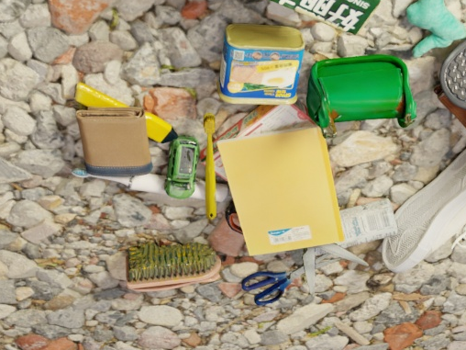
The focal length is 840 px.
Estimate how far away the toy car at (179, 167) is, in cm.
115.3
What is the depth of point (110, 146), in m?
1.084
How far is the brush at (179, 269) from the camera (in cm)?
129.4
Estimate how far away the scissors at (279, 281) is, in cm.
139.4
